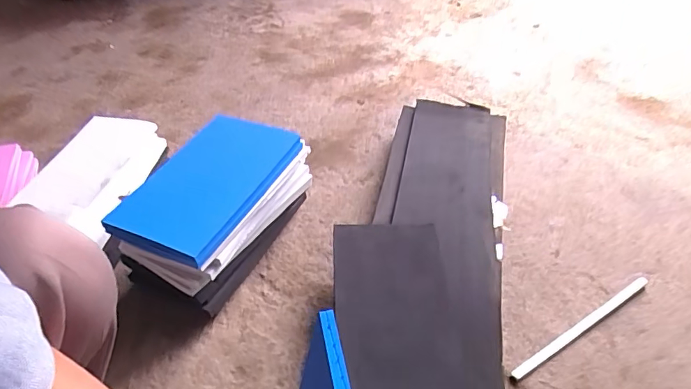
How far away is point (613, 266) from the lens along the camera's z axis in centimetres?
78.5

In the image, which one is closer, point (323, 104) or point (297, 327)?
point (297, 327)

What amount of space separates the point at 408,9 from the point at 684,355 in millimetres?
1228

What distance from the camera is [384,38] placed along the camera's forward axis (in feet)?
4.551

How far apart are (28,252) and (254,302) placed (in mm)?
441

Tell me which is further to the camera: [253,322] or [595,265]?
[595,265]

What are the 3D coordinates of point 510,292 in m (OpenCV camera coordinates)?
(0.244, 0.149, 0.720)

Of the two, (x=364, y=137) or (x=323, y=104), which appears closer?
(x=364, y=137)

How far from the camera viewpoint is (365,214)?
0.825m

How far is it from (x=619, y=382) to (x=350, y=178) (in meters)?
0.521

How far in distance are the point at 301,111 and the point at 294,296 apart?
0.537m

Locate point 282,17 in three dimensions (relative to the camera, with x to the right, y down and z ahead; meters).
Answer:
(-0.205, -0.561, 1.482)

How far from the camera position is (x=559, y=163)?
977 mm

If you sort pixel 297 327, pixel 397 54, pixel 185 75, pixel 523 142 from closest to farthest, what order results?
1. pixel 297 327
2. pixel 523 142
3. pixel 185 75
4. pixel 397 54

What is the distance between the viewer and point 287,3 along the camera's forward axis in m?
1.543

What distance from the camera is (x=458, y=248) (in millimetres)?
693

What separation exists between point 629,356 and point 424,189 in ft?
1.175

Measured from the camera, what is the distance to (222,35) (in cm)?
139.4

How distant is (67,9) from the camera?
1.463 metres

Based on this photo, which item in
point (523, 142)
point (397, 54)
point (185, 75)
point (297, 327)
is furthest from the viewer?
point (397, 54)

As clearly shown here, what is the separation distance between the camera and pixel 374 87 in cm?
119.7

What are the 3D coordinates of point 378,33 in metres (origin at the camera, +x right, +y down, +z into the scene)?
(0.093, -0.478, 1.415)

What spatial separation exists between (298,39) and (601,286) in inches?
39.89
